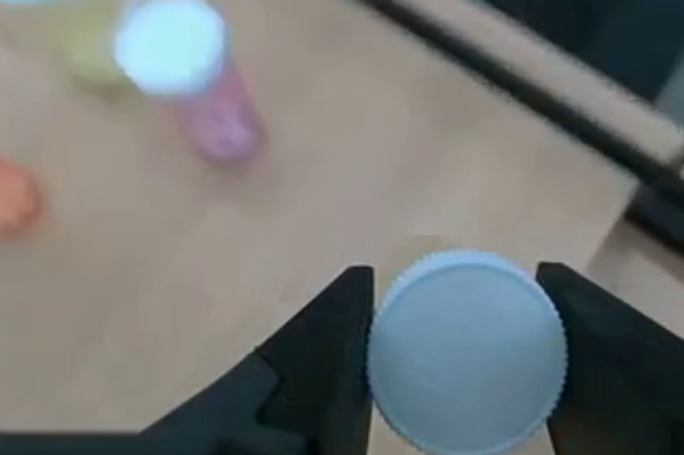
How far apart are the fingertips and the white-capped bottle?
About 0.022 meters.
